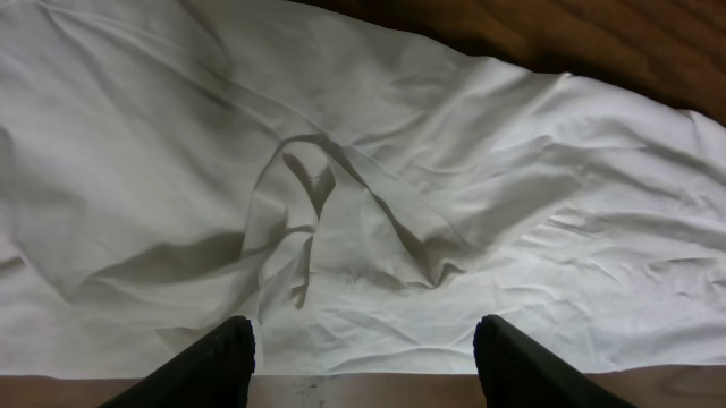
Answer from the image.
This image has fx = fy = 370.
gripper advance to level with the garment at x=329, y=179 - 0.10 m
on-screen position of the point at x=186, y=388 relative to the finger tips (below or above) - below
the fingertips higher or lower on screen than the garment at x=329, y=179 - lower
